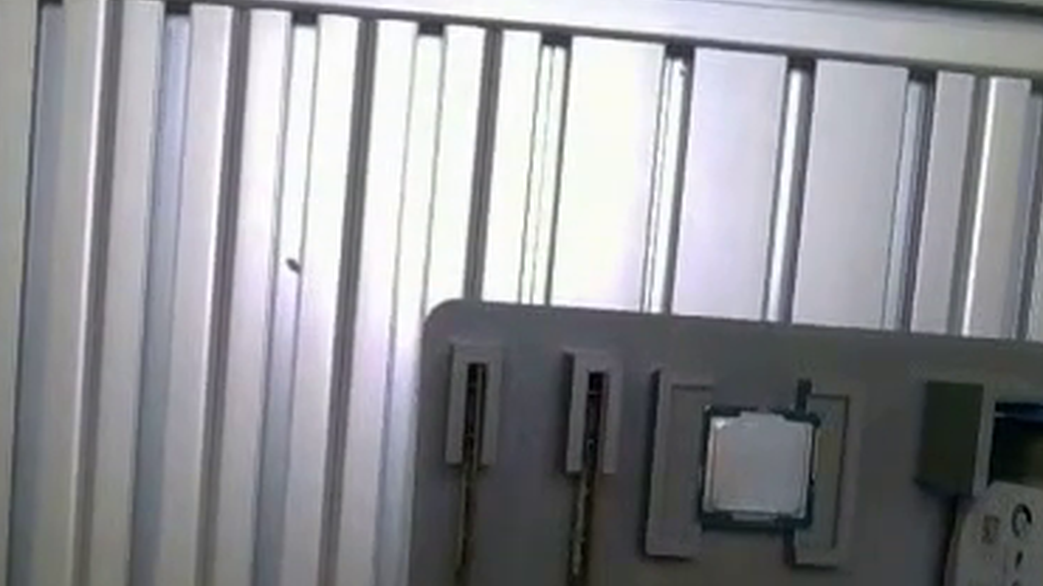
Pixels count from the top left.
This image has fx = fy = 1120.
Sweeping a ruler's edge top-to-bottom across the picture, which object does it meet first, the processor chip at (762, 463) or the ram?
The processor chip

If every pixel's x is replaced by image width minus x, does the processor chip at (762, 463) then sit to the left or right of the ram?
Left

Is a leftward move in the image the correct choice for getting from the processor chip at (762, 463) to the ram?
Yes

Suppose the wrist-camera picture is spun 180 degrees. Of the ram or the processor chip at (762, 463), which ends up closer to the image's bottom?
The processor chip

